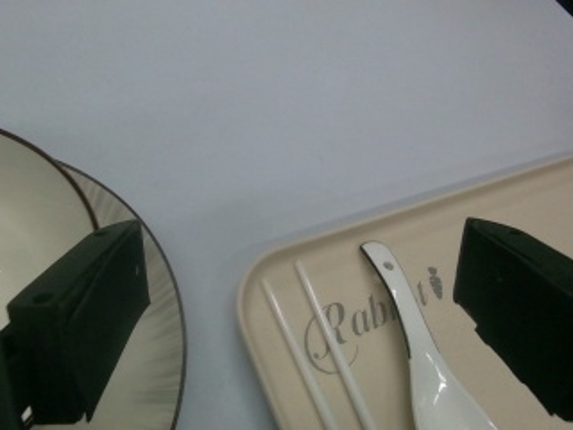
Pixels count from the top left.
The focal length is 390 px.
### distance camera the point at (0, 43)
22.6 cm

### For the point at (40, 133) and the tray near (563, 192), which is farther from the camera?
The tray near (563, 192)

### Nearer to camera: the point at (52, 380), or the point at (38, 258)?
The point at (52, 380)

### Quick one: depth of the point at (292, 65)?
30.3 cm

### Of the point at (335, 131) and the point at (86, 366), which lies nearer to the camera?
The point at (86, 366)

